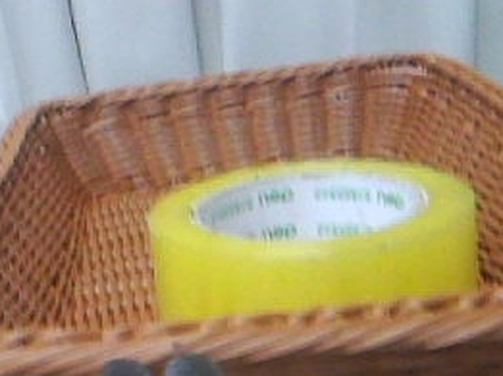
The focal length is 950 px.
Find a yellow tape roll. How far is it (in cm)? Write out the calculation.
Location: (388, 247)
Edges: (153, 251), (475, 216)
Apparent size = sqrt((475 - 153)^2 + (251 - 216)^2) = 324 px
Physical size ≈ 10.3 cm
Depth = focal length * physical size / apparent size = 950 * 10.3 / 324 = 30.2 cm
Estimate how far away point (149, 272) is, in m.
0.422
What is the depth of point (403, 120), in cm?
51.9
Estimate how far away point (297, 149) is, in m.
0.535
